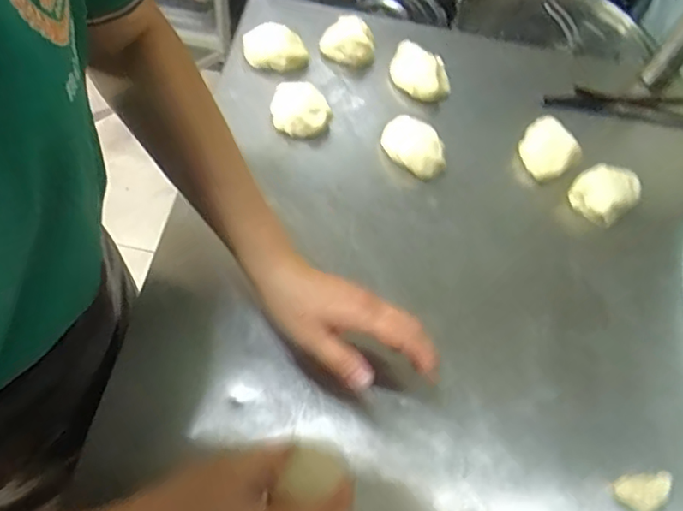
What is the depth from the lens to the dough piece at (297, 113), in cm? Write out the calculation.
Edges: (269, 110), (331, 110)
Actual size across the line of sight ≈ 6.9 cm
Apparent size = 331 − 269 = 62 px
Focal length ≈ 570 px
Distance = focal length × actual size ÷ apparent size = 570 × 6.9 ÷ 62 = 63.4 cm
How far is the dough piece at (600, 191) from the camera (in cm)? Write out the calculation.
Edges: (579, 213), (632, 171)
Actual size across the line of sight ≈ 7.3 cm
Apparent size = √((632 − 579)² + (213 − 171)²) = 68 px
Distance = focal length × actual size ÷ apparent size = 570 × 7.3 ÷ 68 = 61.2 cm
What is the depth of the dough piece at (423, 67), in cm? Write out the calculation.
Edges: (392, 59), (450, 91)
Actual size across the line of sight ≈ 7.9 cm
Apparent size = √((450 − 392)² + (91 − 59)²) = 66 px
Distance = focal length × actual size ÷ apparent size = 570 × 7.9 ÷ 66 = 68.2 cm
